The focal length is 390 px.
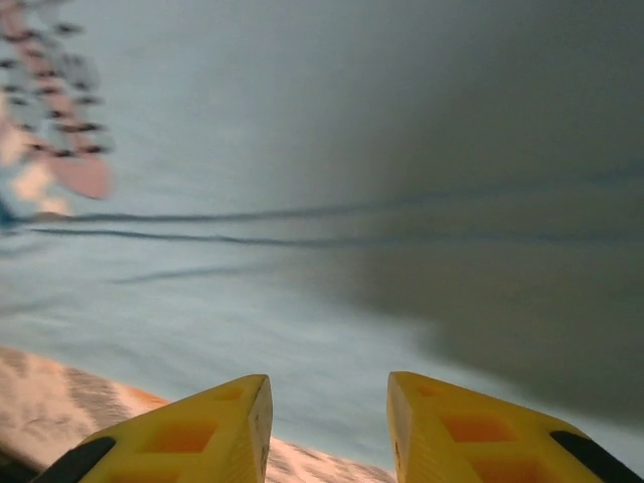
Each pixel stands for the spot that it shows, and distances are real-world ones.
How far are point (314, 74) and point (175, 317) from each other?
0.362ft

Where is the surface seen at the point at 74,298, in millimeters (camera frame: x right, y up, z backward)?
(-124, -28, -193)

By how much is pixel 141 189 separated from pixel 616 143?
0.459 feet

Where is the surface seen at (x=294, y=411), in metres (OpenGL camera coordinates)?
(-0.011, -0.062, -0.142)

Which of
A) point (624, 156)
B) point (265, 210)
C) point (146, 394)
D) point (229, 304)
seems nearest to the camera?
point (624, 156)

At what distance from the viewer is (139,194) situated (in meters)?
0.144

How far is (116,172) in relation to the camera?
0.479 ft

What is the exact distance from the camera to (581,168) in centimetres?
7.7

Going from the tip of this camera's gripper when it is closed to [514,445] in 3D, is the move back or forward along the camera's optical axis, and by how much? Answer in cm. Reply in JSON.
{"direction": "back", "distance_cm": 3.3}

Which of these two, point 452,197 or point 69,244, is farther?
point 69,244

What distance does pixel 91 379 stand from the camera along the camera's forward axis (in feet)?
0.706

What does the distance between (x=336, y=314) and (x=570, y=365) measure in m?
0.061

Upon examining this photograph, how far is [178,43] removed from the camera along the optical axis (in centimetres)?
11.3

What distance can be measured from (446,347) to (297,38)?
8.8 cm

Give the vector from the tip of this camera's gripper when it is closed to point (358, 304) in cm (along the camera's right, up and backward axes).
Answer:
(0.9, 1.7, -2.0)

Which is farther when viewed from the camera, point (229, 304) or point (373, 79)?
point (229, 304)

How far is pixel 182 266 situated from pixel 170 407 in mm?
79

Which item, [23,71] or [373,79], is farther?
[23,71]

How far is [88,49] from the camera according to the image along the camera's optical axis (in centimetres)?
13.1

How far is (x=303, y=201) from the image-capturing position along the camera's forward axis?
0.111 metres

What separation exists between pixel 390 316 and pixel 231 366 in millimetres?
74

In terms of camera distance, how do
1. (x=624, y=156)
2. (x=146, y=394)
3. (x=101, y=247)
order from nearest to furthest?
(x=624, y=156) < (x=101, y=247) < (x=146, y=394)

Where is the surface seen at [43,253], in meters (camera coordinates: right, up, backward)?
(-0.140, -0.006, -0.193)

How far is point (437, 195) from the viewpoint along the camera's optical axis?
9.3 centimetres

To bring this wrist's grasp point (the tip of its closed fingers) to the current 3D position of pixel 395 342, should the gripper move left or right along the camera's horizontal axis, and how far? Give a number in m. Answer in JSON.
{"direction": "right", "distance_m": 0.019}

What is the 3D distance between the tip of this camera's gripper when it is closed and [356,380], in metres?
0.032

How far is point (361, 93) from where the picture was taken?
0.093 metres
